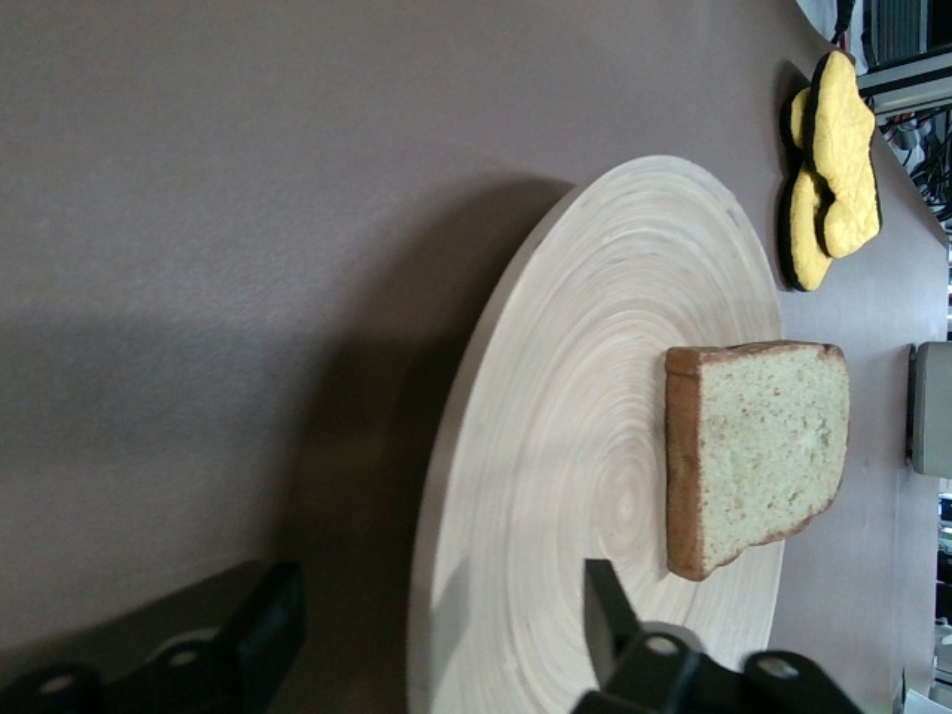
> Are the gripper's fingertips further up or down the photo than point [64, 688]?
up
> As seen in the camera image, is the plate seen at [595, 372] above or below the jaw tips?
above
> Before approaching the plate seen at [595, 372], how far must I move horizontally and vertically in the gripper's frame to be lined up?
right: 5.6 centimeters and up: 5.2 centimeters
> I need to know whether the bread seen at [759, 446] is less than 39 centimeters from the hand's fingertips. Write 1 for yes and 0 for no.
1
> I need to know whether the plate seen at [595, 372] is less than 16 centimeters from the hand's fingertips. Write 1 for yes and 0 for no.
1
